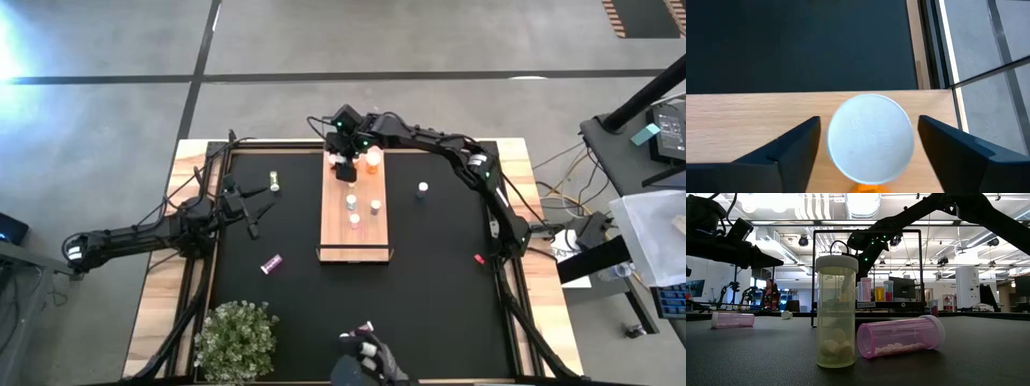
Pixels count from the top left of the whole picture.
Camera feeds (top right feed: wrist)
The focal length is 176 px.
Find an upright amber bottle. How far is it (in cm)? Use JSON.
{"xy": [870, 140], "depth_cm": 9.1}
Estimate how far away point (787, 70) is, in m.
0.207
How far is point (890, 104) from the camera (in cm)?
9.7
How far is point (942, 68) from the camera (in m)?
0.219
